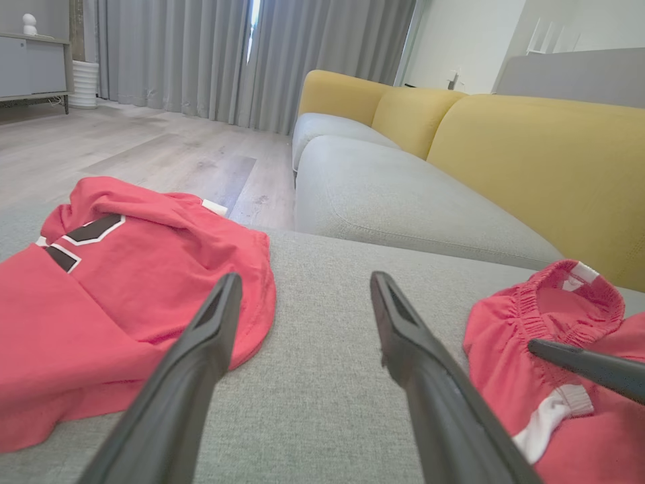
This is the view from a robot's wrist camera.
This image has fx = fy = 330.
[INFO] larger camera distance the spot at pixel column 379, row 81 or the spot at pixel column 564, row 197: the spot at pixel column 379, row 81
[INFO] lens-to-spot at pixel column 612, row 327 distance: 26.4 cm
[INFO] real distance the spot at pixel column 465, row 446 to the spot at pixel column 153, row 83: 401.2 cm
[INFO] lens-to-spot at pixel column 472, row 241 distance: 67.1 cm
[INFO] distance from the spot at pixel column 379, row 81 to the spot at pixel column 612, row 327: 366.2 cm
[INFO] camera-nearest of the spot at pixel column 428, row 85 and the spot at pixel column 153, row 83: the spot at pixel column 428, row 85
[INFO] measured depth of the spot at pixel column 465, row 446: 5.5 cm
